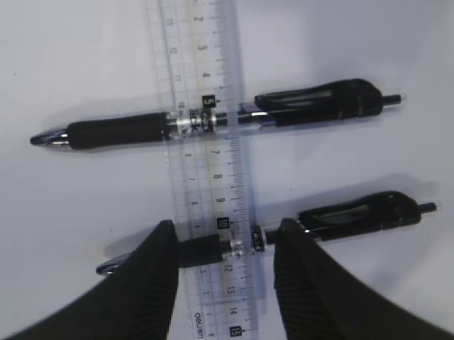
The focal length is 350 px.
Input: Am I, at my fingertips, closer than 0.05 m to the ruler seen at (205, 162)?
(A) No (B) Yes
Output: (B)
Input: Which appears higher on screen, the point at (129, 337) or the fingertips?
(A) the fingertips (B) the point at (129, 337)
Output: (A)
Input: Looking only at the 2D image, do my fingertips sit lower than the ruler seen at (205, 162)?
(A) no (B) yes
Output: (B)
